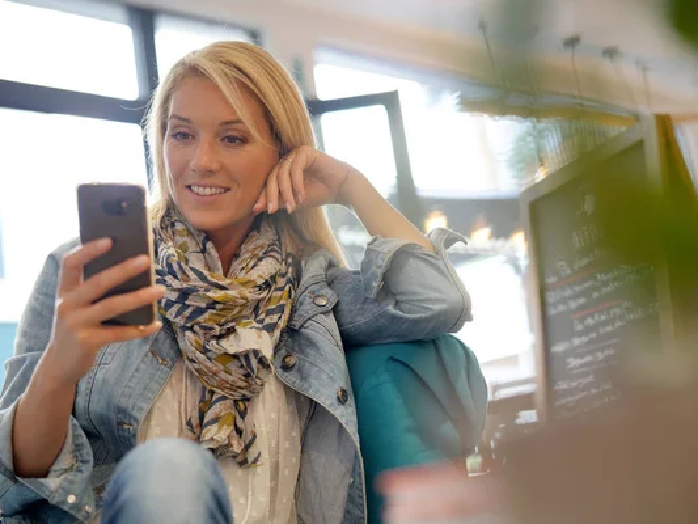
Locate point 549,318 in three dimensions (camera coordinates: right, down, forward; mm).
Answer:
(65, 19, 254)

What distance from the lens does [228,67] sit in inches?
43.3

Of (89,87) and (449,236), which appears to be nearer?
(449,236)

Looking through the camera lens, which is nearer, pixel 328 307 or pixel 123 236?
pixel 123 236

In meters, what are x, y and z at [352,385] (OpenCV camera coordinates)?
(0.01, 0.17, 1.04)

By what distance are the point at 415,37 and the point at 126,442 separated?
85cm

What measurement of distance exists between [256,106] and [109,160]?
169cm

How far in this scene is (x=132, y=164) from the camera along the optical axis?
8.72 ft

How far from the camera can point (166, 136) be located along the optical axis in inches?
44.0

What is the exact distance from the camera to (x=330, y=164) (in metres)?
1.14

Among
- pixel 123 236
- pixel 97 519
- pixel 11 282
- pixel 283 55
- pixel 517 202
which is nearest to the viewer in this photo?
pixel 517 202

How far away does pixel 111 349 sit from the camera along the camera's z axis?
1.00 meters

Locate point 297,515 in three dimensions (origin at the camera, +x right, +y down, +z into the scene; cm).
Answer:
(-7, 33, 101)

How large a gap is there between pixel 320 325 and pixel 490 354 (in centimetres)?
24

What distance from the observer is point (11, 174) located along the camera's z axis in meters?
2.81

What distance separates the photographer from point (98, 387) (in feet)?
3.15

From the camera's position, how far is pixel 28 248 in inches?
113

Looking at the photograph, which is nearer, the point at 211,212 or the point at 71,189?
the point at 211,212

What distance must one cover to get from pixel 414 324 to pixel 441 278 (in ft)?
0.30

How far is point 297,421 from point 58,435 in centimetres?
32

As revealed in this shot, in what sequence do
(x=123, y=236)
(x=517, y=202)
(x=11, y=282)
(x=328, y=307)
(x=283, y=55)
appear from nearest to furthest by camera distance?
(x=517, y=202) < (x=123, y=236) < (x=328, y=307) < (x=283, y=55) < (x=11, y=282)

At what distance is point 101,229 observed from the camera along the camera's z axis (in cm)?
72
